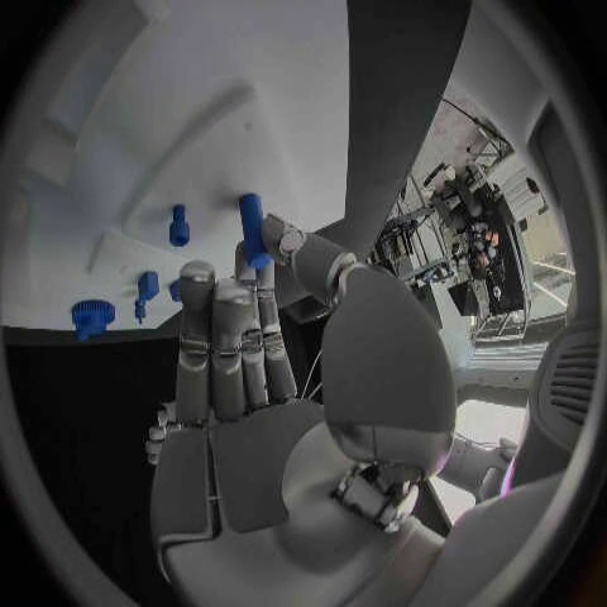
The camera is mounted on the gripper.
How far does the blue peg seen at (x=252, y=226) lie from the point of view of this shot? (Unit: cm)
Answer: 10.7
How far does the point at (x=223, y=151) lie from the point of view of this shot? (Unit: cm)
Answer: 7.4
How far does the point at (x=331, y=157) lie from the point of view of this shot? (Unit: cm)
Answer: 11.1
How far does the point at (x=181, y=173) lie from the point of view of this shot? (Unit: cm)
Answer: 7.2
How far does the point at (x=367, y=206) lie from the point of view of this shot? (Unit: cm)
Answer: 20.5
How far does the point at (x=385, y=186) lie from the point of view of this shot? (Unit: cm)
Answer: 17.2
